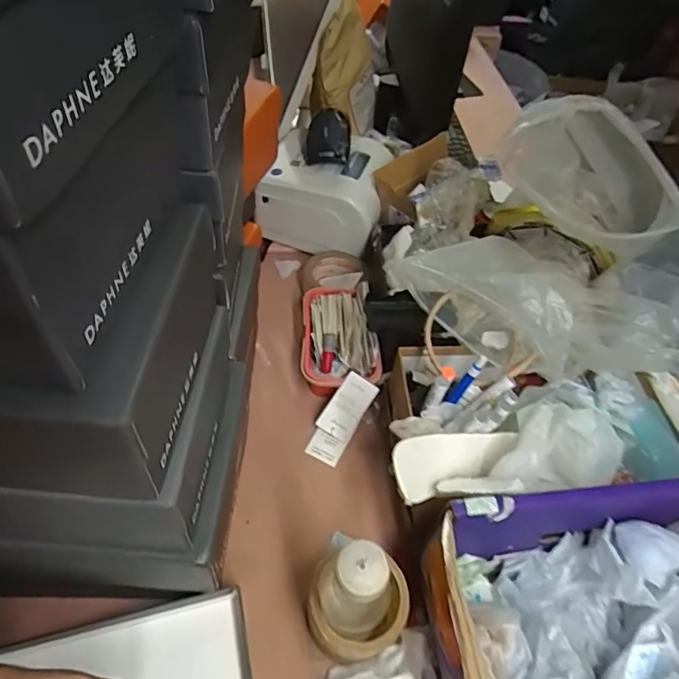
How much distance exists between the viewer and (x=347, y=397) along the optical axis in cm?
63.8

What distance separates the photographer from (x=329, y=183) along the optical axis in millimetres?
779

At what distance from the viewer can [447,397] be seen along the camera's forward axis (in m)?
0.555

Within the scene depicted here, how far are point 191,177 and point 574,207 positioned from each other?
0.497 meters

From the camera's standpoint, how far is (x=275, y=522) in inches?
22.64

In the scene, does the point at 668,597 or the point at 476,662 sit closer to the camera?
the point at 476,662

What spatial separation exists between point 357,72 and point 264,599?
817mm

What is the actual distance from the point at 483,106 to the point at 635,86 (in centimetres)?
105.4

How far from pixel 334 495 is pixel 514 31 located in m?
2.109

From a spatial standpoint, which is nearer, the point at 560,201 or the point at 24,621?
the point at 24,621

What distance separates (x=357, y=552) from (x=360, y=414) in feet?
0.910

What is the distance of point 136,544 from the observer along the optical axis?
36.2 centimetres

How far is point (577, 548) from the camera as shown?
51.1 cm

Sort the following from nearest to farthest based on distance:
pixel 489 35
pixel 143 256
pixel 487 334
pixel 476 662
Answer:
1. pixel 143 256
2. pixel 476 662
3. pixel 487 334
4. pixel 489 35

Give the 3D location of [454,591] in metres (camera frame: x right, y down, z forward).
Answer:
(0.092, 0.201, 0.410)

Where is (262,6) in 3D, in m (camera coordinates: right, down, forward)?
(-0.184, -0.797, 1.231)

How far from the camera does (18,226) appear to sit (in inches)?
5.94

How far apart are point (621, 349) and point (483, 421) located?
0.187m

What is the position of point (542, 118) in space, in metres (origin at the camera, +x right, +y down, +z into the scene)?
(0.205, -0.223, 0.517)

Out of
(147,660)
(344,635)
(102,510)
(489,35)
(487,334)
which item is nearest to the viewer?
(102,510)

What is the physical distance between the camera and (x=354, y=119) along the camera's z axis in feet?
2.990

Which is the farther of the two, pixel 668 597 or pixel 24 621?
pixel 24 621

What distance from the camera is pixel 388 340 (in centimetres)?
62.3
